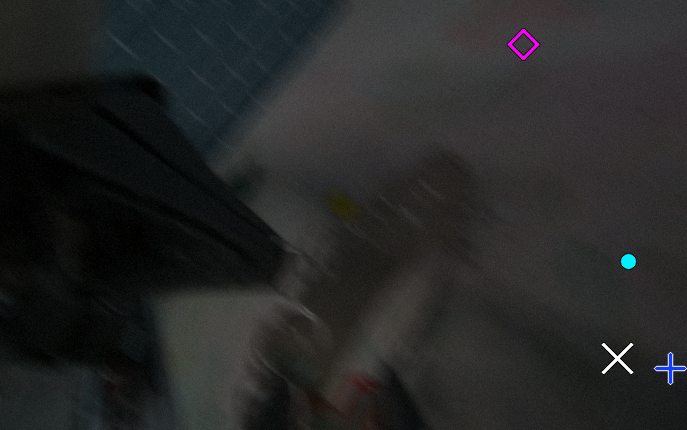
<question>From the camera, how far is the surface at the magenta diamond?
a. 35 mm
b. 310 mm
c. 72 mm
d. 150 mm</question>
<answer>b</answer>
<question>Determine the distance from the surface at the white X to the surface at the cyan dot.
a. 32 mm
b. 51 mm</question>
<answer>b</answer>
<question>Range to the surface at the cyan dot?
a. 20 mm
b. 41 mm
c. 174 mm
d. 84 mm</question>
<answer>c</answer>
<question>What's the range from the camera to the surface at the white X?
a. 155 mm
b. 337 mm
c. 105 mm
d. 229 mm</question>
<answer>a</answer>
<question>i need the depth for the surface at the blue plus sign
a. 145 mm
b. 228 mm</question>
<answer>a</answer>
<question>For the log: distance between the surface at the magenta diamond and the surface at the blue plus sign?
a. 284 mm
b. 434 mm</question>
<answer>a</answer>
